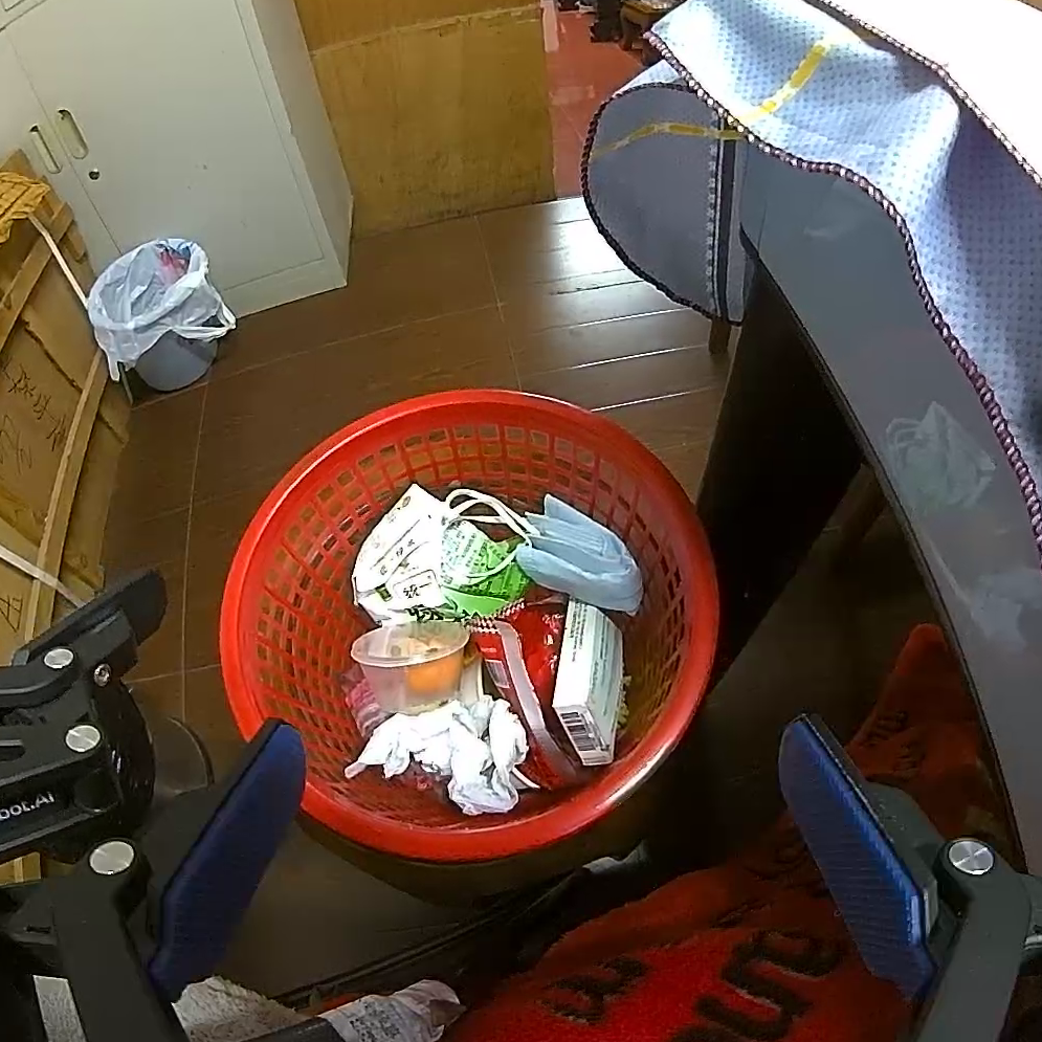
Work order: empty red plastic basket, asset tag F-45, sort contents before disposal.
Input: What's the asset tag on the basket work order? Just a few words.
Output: Asset tag F-45
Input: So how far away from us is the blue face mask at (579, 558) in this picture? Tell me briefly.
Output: That's 30.4 cm.
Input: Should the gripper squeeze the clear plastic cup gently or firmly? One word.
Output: Gently
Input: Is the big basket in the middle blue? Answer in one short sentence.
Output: No, the basket is red.
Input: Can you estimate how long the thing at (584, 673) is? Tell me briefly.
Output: That's around 7.2 cm.
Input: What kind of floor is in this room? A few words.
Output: Dark brown, wood-look floor
